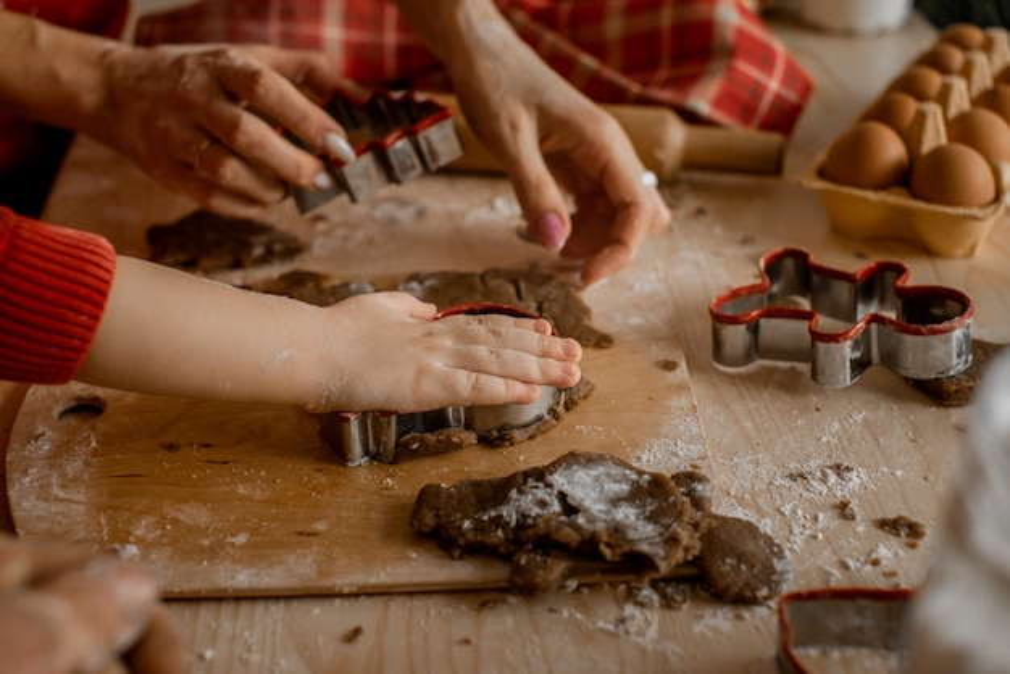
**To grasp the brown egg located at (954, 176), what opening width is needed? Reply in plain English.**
The physical width of the brown egg located at (954, 176) comes out to 4.0 centimeters.

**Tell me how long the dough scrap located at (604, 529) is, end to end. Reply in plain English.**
Lengthwise, the dough scrap located at (604, 529) comes in at around 14.2 centimeters.

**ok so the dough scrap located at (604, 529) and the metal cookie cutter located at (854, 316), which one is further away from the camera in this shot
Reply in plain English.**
Checking the dough scrap located at (604, 529) against the metal cookie cutter located at (854, 316), the farther from the camera turns out to be the metal cookie cutter.

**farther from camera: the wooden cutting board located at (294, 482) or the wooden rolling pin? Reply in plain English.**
Between the wooden cutting board located at (294, 482) and the wooden rolling pin, the one lying at greater depth is the wooden rolling pin.

